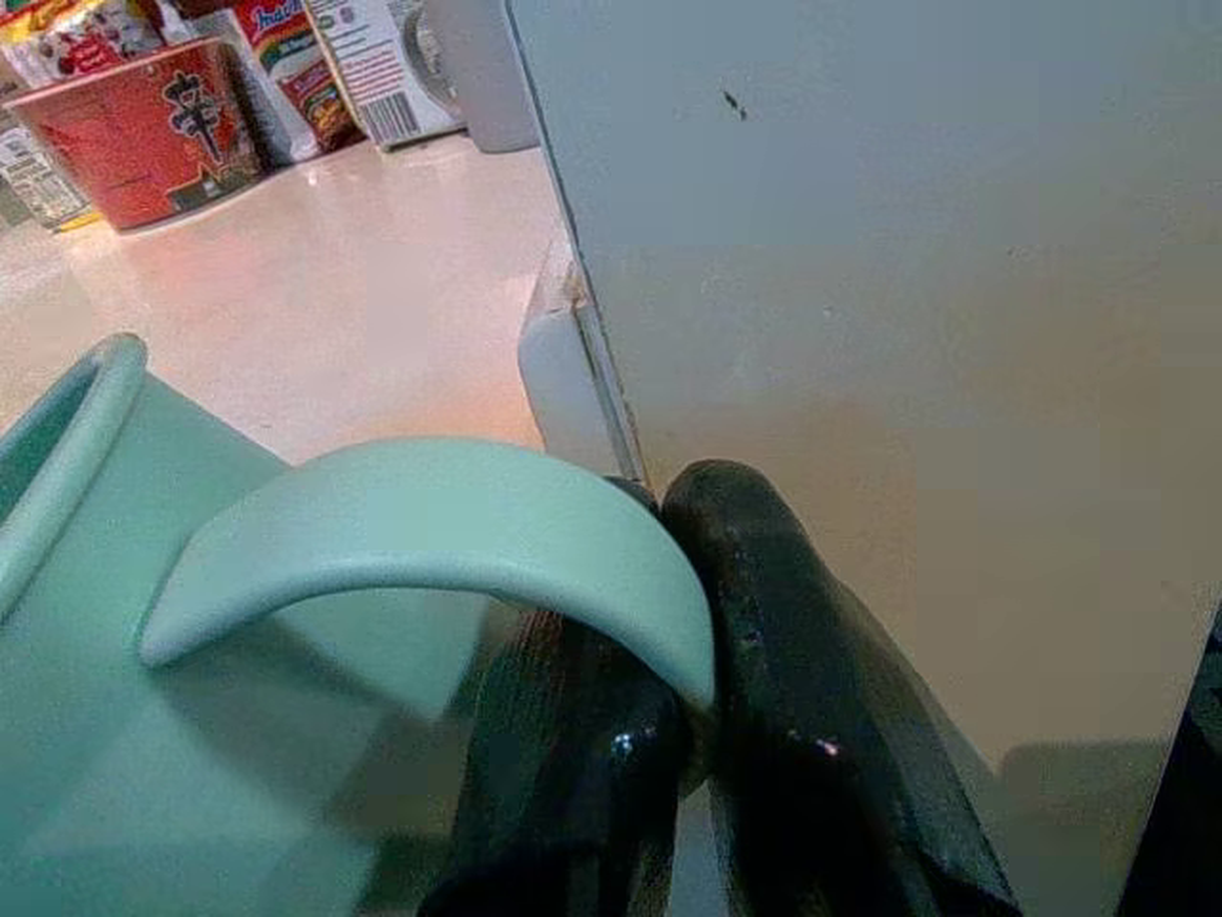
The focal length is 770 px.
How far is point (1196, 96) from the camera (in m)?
0.095
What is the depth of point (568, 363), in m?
0.124
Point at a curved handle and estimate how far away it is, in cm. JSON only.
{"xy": [499, 520], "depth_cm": 6.2}
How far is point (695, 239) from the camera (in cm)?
11.3
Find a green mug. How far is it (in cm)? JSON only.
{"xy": [270, 669], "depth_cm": 7.6}
